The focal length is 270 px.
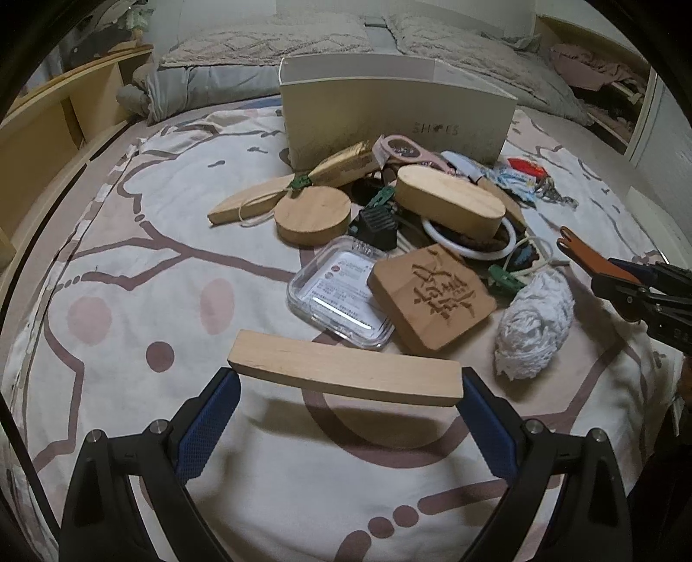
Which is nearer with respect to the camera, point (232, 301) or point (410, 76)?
point (232, 301)

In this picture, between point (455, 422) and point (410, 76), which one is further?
point (410, 76)

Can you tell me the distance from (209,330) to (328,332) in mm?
81

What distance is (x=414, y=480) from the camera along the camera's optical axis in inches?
4.26

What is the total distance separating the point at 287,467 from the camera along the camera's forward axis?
113 millimetres

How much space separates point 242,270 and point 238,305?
3.3 centimetres

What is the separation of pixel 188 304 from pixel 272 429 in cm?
11.1

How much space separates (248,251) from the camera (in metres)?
0.20

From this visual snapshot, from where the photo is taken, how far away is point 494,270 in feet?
0.52

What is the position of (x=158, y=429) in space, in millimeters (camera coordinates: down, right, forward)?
(43, -60, 62)

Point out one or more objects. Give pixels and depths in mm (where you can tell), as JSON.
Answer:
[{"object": "long pale wooden block", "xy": [344, 373], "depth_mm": 99}, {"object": "carved wooden square", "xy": [433, 298], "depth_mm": 152}, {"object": "round wooden disc", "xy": [312, 215], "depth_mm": 211}, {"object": "clear plastic case", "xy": [337, 298]}, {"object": "patterned bedspread", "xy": [130, 303], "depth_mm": 167}]

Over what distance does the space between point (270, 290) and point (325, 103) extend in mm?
205

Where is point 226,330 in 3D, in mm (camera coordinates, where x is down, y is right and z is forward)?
(23, -76, 161)

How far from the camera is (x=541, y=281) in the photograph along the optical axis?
0.14m

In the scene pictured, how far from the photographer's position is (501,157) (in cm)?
32.7

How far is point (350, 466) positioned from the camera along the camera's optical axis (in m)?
0.12

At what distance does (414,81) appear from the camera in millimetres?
208

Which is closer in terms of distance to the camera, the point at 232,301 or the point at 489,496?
the point at 489,496
